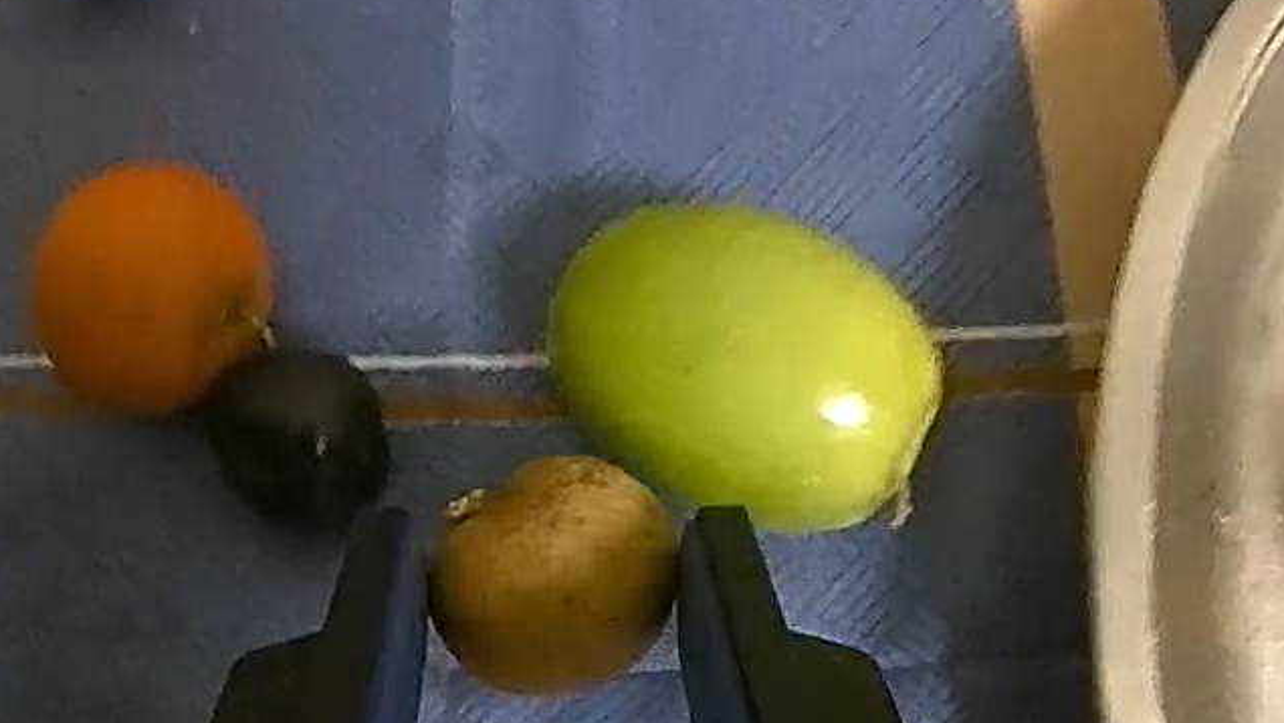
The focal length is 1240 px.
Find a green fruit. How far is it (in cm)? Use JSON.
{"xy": [727, 348], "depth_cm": 14.2}
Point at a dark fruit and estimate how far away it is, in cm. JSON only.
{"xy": [291, 421], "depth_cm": 16.0}
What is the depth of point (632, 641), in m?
0.121
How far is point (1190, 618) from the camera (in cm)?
13.3
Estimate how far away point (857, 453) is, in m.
0.138
